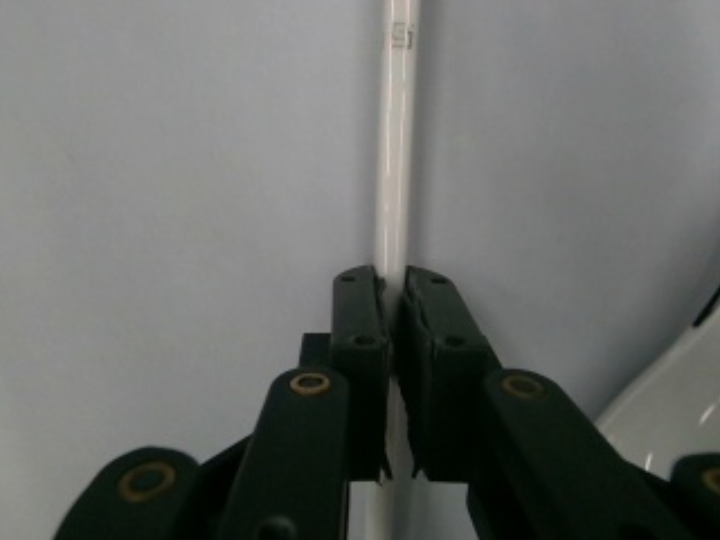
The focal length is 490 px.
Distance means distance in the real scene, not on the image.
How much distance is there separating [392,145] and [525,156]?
0.097 feet

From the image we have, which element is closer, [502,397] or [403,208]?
[502,397]

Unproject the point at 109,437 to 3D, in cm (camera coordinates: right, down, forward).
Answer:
(-6.0, 4.0, 11.3)

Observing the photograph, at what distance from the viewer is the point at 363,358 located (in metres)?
0.073

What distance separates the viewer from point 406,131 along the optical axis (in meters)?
0.109

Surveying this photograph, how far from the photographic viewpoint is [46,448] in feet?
0.372

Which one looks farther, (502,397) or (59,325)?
(59,325)

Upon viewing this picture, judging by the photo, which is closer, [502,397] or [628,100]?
[502,397]

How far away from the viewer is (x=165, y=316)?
112 millimetres

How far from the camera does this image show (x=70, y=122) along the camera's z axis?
0.360 ft

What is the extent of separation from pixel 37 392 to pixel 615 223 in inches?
5.49

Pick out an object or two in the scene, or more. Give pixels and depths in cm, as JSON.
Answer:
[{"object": "white chopstick", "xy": [397, 158], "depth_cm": 11.0}]

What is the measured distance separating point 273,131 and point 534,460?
0.085 metres

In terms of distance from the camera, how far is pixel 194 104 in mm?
109

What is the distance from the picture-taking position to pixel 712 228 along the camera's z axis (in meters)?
0.111

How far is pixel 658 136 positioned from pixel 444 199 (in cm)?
4.9

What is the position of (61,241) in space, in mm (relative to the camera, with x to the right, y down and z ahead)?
(-70, -7, 111)

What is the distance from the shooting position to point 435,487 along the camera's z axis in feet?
0.309
